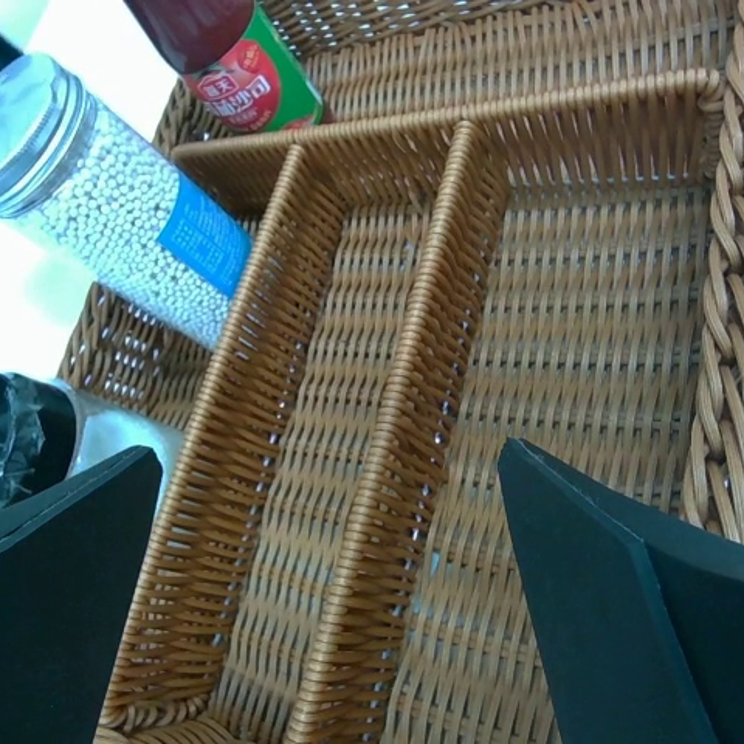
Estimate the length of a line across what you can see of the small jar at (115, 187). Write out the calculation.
Real size: about 5.2 cm
Edge pixels: (74, 256), (145, 141)
Apparent size = sqrt((145 - 74)^2 + (256 - 141)^2) = 135 px
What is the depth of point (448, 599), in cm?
22.4
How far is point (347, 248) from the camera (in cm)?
31.0
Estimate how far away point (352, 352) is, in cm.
28.7
